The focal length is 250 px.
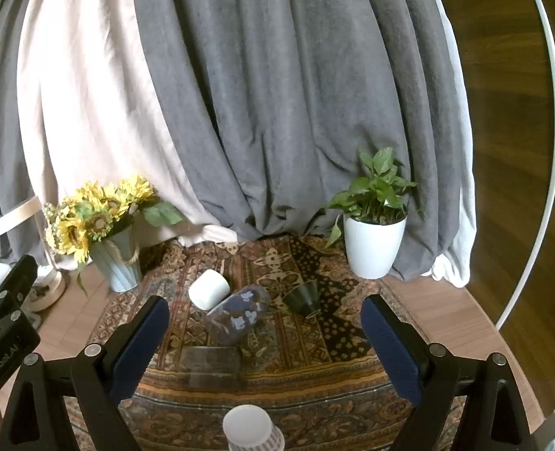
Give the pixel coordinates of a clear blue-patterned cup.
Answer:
(237, 314)

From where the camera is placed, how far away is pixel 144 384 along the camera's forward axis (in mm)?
310

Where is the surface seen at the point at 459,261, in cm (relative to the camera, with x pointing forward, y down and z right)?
(47.1, 8.2, 42.8)

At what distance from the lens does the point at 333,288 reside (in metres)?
0.521

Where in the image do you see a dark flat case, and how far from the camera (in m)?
(213, 363), 0.311 m

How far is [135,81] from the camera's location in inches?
18.36

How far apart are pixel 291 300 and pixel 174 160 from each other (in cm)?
44.8

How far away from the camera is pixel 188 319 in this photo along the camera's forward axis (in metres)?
0.456

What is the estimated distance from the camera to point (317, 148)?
23.29 inches

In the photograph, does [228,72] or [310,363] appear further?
[228,72]

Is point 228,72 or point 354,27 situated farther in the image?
point 228,72

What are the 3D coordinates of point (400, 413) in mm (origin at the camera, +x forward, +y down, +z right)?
(249, 266, 180)

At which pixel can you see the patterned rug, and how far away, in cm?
(342, 395), 29.7 cm

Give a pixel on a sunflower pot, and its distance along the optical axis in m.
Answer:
(120,261), 0.488 m

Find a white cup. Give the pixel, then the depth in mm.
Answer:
[253,433], 187 mm

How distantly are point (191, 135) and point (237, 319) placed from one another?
0.385m

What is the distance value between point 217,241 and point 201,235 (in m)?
0.053

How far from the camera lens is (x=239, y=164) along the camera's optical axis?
546 millimetres

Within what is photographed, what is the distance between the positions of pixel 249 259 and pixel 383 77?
530 millimetres

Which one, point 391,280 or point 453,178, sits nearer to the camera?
point 453,178

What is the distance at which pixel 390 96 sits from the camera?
0.408 meters

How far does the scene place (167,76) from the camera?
17.34 inches

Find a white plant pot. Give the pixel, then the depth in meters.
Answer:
(372, 243), 0.476 meters
